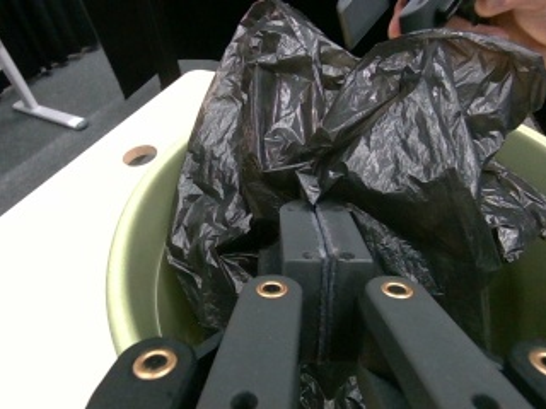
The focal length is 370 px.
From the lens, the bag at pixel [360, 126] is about 108 mm away.
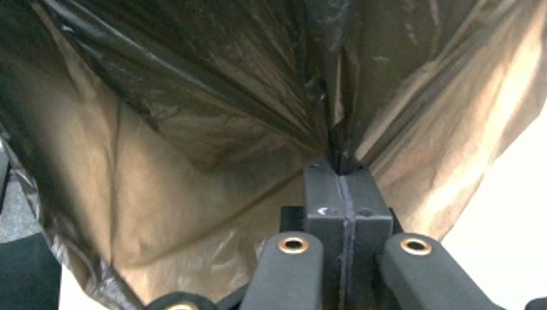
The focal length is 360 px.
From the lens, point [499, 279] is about 206 mm away.
